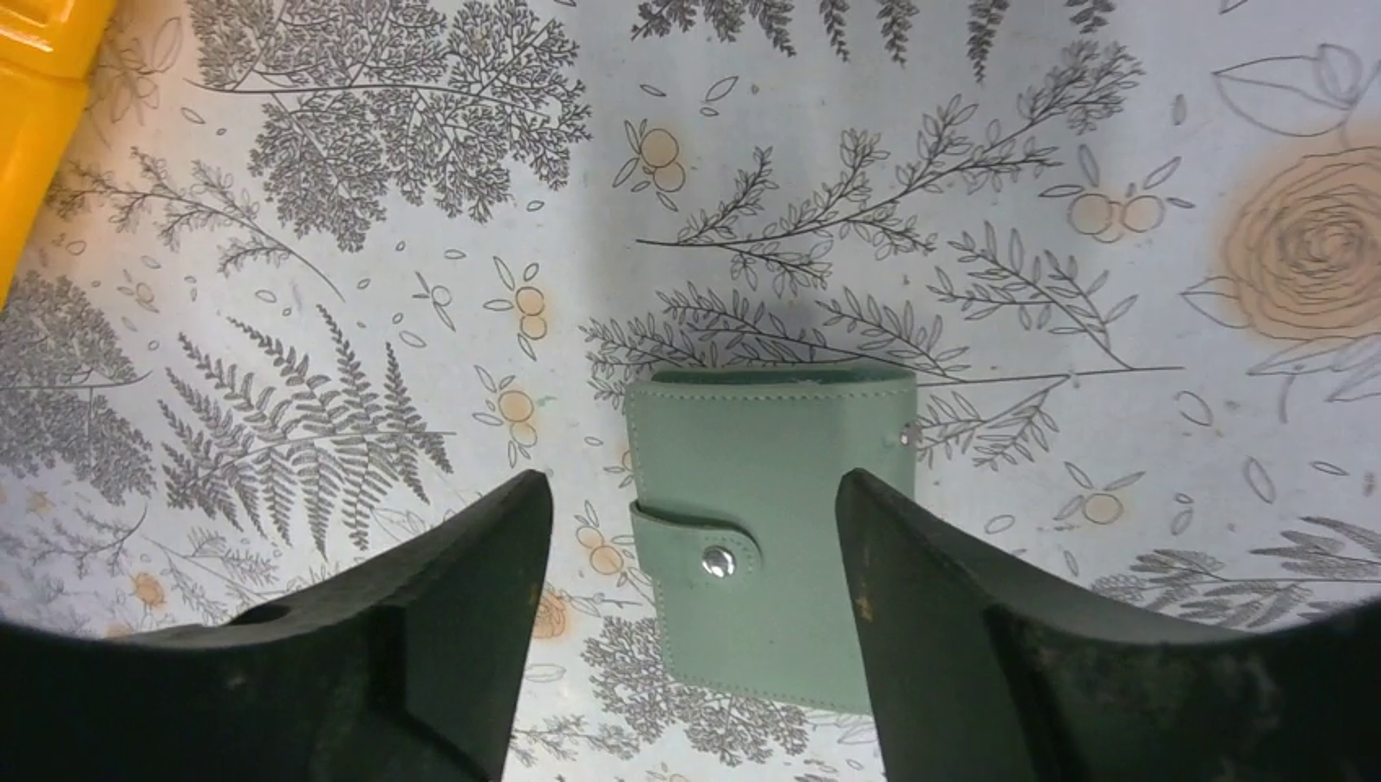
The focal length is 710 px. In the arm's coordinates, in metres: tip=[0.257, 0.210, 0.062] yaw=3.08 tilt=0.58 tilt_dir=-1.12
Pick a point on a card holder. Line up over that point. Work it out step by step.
Card holder: at (749, 439)
Spot straight below the gripper: (740, 416)
Offset right in the image ≈ 0.002 m
Offset up in the image ≈ -0.007 m
Image right, in the arm's axes = (cos(yaw), sin(yaw)) = (cos(3.08), sin(3.08)) = (-0.998, 0.062)
Image up, in the arm's axes = (-sin(yaw), cos(yaw)) = (-0.062, -0.998)
Move = offset right · image right + offset up · image up = 0.002 · (-0.998, 0.062) + (-0.007) · (-0.062, -0.998) = (-0.002, 0.007) m
Target = tip + move = (0.257, 0.210) + (-0.002, 0.007) = (0.255, 0.217) m
Length of the move = √((-0.002)² + 0.007²) = 0.007 m
Already lined up (within 0.02 m)? 0.007 < 0.02, so yes
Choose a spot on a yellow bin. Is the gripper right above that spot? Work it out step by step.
Yellow bin: at (44, 82)
Spot straight below the gripper: (740, 416)
Offset right in the image ≈ -0.192 m
Offset up in the image ≈ 0.083 m
Image right, in the arm's axes = (cos(yaw), sin(yaw)) = (cos(3.08), sin(3.08)) = (-0.998, 0.062)
Image up, in the arm's axes = (-sin(yaw), cos(yaw)) = (-0.062, -0.998)
Move = offset right · image right + offset up · image up = -0.192 · (-0.998, 0.062) + 0.083 · (-0.062, -0.998) = (0.186, -0.095) m
Target = tip + move = (0.257, 0.210) + (0.186, -0.095) = (0.443, 0.115) m
Length of the move = √(0.186² + (-0.095)²) = 0.209 m
Lined up (within 0.02 m)? 0.209 ≥ 0.02, so no
